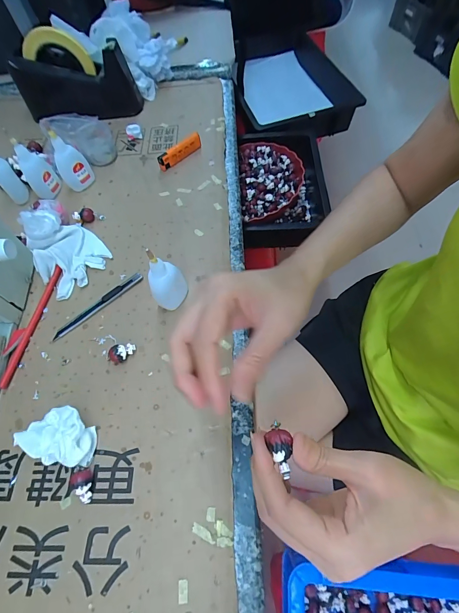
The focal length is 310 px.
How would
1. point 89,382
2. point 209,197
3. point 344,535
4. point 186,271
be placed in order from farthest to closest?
point 209,197, point 186,271, point 89,382, point 344,535

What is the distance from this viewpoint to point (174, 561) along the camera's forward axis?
11.07 inches

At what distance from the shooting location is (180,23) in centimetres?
74.5

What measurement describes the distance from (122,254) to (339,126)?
77.0cm

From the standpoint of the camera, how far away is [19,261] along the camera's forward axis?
420 mm

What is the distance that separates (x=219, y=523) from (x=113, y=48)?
0.72 metres

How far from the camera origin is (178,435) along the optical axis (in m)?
0.33

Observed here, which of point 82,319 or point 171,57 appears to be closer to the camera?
point 82,319

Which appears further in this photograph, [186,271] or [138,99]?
[138,99]

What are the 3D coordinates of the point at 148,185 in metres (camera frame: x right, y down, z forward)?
(-0.130, -0.194, 0.504)

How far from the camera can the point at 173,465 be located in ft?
1.03

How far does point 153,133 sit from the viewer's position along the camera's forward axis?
1.871 feet

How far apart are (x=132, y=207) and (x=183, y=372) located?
1.164ft

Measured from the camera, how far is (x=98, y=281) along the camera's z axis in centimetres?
42.4

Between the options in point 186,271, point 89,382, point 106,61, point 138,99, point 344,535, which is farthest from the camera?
point 138,99

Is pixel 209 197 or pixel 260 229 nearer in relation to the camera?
pixel 209 197

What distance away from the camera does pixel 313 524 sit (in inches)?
6.96

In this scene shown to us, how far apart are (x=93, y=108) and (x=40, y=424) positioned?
0.61m

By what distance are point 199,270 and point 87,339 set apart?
16.5 cm

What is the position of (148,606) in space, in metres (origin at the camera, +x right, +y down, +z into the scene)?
(-0.069, 0.256, 0.269)

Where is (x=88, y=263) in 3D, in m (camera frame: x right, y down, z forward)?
(-0.193, -0.059, 0.432)

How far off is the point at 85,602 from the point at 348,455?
0.882 feet

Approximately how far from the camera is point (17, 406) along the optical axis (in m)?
0.36
